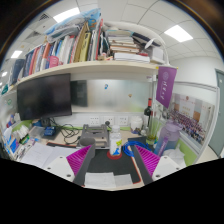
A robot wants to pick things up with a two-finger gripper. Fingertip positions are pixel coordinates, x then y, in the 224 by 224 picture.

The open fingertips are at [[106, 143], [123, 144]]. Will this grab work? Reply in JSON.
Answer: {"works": false, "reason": "slips"}

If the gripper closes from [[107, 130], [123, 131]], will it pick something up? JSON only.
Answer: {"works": true}

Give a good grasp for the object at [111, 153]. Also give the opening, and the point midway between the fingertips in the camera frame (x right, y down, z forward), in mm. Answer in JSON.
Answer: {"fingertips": [[107, 131], [123, 132]], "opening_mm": 82, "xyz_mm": [14, 102, 425]}

